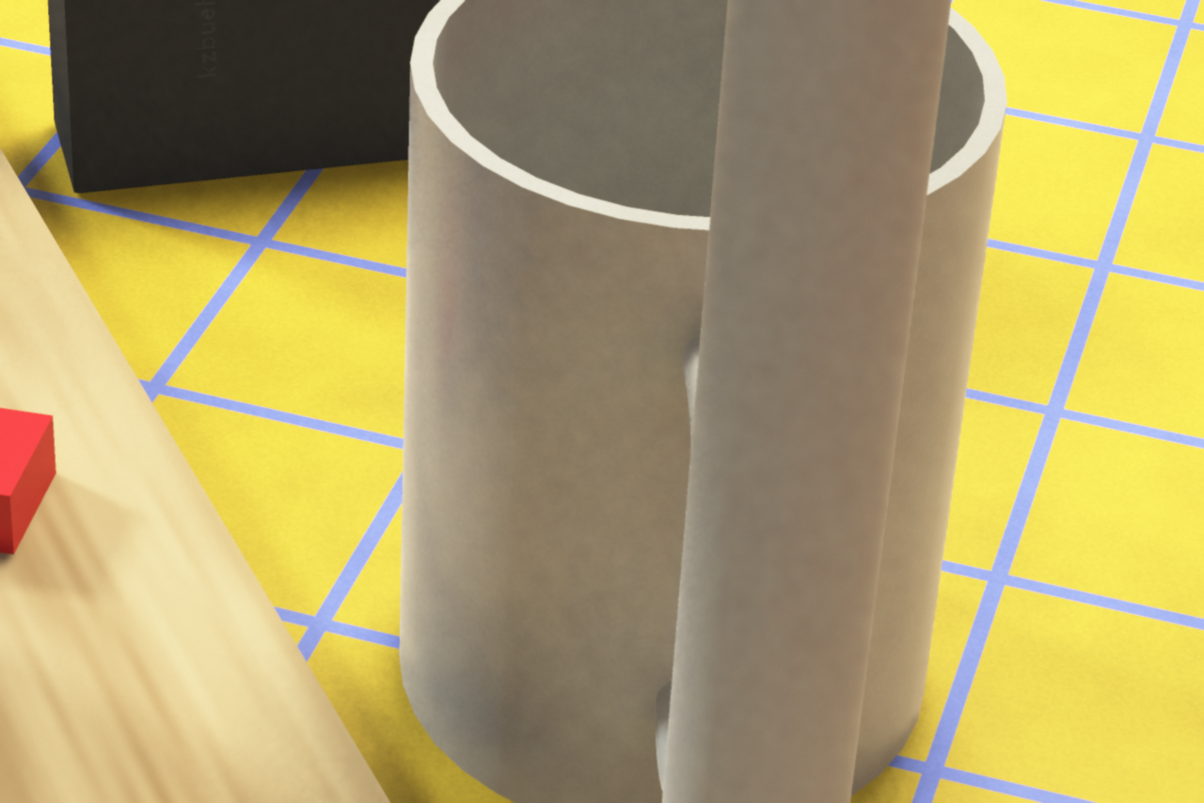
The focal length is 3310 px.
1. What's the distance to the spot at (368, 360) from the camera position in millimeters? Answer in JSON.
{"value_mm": 580}
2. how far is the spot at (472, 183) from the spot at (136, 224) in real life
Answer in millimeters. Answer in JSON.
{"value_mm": 188}
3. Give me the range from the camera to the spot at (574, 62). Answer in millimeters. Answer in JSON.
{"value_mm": 494}
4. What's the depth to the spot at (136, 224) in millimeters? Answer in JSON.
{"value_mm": 611}
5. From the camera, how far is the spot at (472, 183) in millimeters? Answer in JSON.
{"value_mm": 437}
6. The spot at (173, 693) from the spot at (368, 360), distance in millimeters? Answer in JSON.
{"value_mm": 110}
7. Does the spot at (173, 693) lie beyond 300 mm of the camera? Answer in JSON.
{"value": true}
